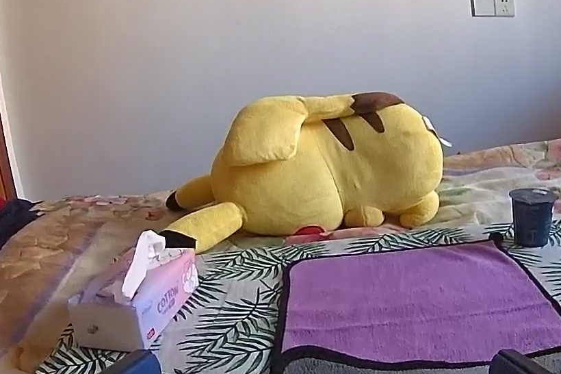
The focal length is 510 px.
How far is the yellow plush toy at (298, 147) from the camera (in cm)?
83.8
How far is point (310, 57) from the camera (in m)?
1.721
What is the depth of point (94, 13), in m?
1.601
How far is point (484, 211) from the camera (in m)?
0.840
